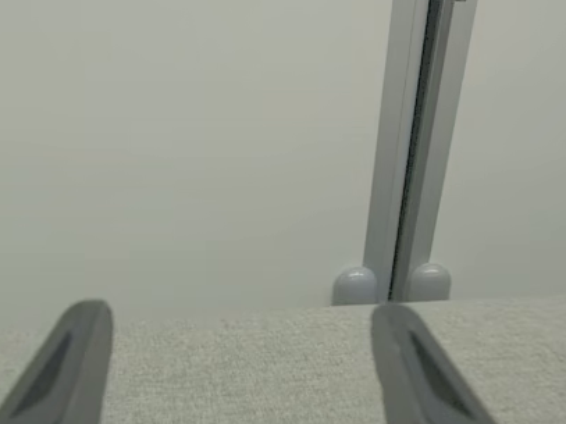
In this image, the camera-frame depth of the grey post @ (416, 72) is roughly 56.1 centimeters.
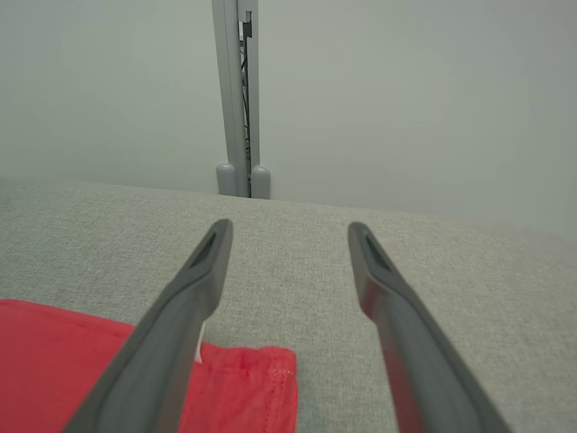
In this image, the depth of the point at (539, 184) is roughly 51.6 centimeters.
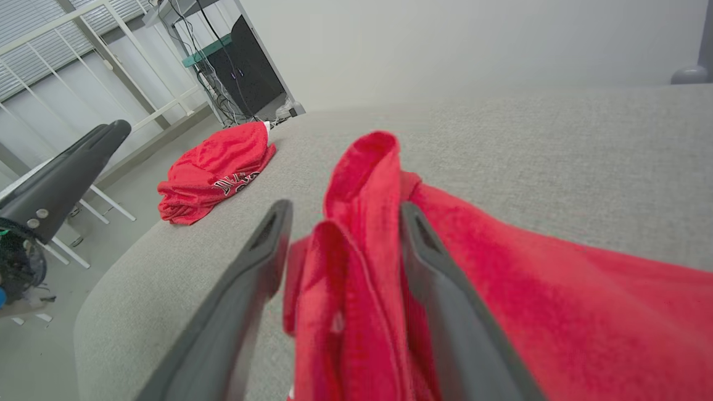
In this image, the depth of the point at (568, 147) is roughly 21.8 centimeters.
